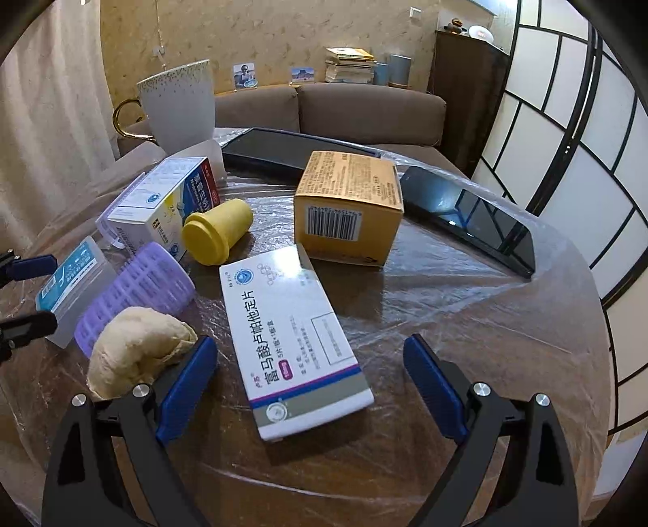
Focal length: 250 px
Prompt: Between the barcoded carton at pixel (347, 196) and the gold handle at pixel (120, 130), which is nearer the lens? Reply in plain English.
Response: I'd say the barcoded carton.

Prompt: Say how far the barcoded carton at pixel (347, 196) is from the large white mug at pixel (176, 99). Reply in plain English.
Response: roughly 22.0 centimeters

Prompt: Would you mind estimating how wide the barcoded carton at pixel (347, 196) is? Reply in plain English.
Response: 5.6 centimeters or so.

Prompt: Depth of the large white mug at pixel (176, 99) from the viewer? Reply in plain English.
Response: Estimated at 18.2 centimeters.

